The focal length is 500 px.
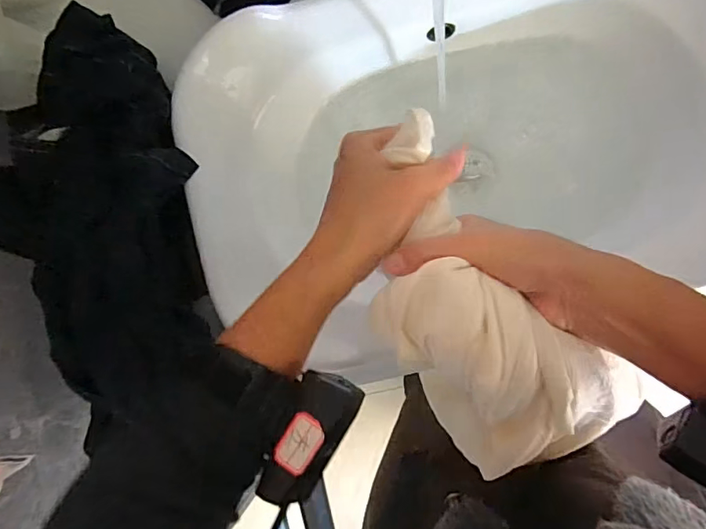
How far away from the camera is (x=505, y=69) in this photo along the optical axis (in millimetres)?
514

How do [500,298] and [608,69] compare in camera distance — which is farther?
[608,69]

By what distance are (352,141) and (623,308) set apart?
0.20m

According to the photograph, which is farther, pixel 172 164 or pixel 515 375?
pixel 172 164

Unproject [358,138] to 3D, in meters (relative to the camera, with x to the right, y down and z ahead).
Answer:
(0.005, -0.085, 0.331)

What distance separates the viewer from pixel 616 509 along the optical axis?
13.66 inches

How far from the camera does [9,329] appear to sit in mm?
565

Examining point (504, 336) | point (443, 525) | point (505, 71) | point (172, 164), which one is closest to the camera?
point (504, 336)

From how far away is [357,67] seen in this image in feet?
1.72

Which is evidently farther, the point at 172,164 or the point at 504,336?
the point at 172,164

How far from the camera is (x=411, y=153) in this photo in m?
0.31

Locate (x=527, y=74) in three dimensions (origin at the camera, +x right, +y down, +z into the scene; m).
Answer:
(0.187, -0.205, 0.507)

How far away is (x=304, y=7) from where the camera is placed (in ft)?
1.55

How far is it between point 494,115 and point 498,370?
0.35 m

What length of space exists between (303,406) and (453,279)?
10.7 centimetres

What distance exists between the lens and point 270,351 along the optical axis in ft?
0.94

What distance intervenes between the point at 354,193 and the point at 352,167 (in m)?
0.02

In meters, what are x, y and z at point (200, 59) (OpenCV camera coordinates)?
(-0.140, -0.191, 0.467)

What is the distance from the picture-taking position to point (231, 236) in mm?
499

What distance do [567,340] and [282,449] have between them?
0.570 ft

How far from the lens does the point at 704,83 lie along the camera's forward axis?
0.42 m

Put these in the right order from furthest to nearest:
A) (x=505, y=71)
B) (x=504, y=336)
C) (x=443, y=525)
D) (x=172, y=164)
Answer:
(x=505, y=71) > (x=172, y=164) > (x=443, y=525) > (x=504, y=336)

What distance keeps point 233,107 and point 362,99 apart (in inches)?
5.99
